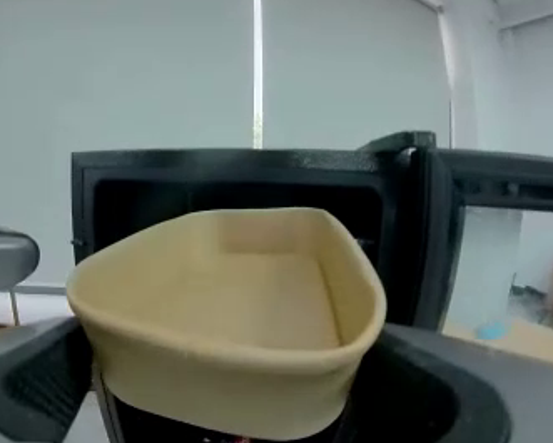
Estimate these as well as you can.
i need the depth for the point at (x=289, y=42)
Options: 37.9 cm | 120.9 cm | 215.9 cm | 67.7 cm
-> 120.9 cm
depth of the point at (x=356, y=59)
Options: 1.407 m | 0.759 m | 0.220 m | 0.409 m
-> 1.407 m
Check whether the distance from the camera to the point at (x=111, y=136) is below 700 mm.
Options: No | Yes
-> No
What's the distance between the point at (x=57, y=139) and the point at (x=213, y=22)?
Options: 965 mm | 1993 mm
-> 965 mm
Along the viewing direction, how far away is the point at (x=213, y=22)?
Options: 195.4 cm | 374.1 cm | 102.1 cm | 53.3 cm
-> 102.1 cm
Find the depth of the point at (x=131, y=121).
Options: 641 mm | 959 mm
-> 959 mm
